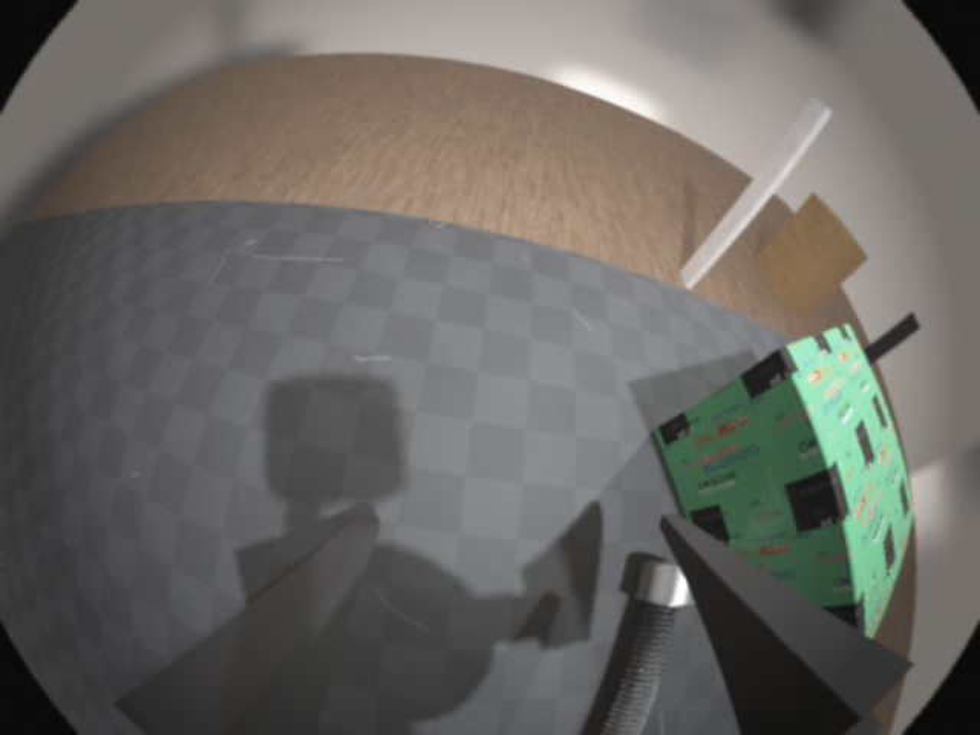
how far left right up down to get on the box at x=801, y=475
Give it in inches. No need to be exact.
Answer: right 4 and up 1
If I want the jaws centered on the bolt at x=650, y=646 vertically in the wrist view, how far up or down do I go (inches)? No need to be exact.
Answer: down 2
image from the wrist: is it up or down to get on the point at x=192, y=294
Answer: up
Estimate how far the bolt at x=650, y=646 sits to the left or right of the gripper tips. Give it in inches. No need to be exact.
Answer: right 2
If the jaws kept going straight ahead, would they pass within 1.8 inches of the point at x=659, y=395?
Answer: no
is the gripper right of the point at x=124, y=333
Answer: yes
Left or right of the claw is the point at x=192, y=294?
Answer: left
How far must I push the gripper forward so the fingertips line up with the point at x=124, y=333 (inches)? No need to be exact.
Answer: 1
